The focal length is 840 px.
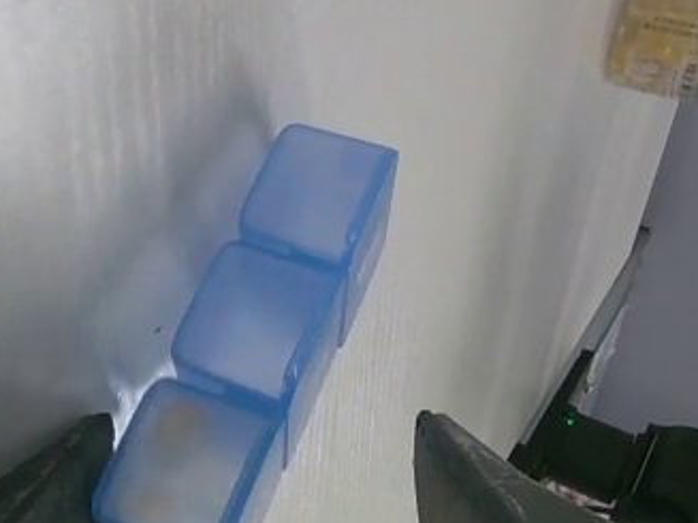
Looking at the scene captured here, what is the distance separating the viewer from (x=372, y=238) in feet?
0.54

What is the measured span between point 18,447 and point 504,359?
1.196ft

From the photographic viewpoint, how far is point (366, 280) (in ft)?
0.55

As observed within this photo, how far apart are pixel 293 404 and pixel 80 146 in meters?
0.05

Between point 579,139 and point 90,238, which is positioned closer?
point 90,238

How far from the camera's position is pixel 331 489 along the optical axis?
0.27m

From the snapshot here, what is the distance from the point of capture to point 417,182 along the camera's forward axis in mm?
251

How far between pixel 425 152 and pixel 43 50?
0.501 feet

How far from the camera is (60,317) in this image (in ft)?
0.42

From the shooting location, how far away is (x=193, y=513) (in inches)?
4.94

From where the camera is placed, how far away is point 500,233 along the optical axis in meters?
0.36

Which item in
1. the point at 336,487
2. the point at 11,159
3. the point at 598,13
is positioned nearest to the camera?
the point at 11,159

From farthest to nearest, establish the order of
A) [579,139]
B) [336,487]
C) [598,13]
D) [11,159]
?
[579,139] > [598,13] > [336,487] > [11,159]

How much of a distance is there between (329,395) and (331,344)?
91mm

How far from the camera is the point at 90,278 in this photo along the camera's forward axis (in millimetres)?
130

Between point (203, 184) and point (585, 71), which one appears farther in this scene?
point (585, 71)

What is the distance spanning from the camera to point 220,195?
0.518 ft

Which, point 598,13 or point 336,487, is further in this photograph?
point 598,13

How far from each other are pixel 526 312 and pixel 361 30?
1.020ft

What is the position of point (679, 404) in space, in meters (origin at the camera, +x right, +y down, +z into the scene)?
(0.382, 0.168, 0.994)

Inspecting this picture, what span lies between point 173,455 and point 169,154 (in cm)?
5.0

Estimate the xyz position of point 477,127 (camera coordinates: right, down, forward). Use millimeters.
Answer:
(41, -43, 283)

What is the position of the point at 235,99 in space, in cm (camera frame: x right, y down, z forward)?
(-2.1, -2.9, 15.3)
